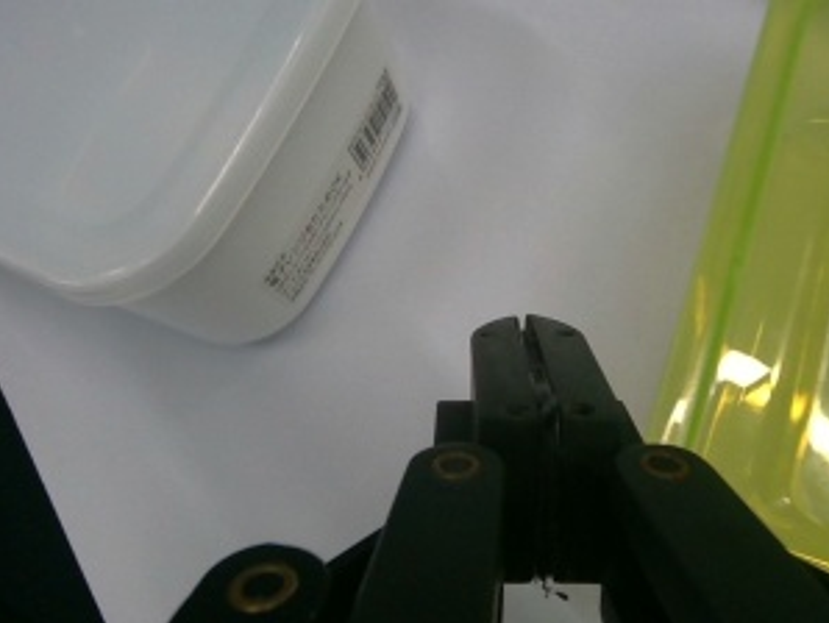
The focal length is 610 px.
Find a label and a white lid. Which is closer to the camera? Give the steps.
Label: at (335, 212), depth: about 16.5 cm
White lid: at (90, 118), depth: about 13.3 cm
Depths: 13.3 < 16.5
Closer to the camera: white lid
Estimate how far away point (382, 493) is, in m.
0.16
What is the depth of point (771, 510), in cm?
14.3
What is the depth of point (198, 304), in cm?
14.5
